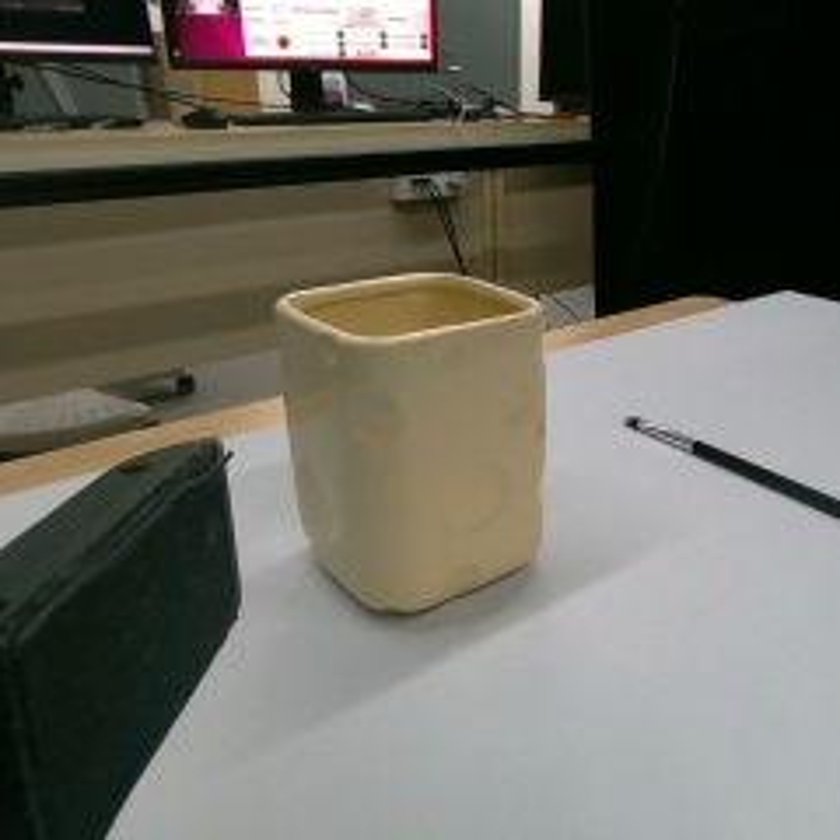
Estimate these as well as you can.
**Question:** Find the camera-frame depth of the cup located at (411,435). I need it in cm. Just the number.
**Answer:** 25

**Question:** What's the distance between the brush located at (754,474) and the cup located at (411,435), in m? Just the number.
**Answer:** 0.21

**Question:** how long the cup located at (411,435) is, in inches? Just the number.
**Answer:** 5

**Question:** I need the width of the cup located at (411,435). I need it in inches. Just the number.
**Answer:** 4

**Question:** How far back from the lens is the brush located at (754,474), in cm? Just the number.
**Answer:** 38

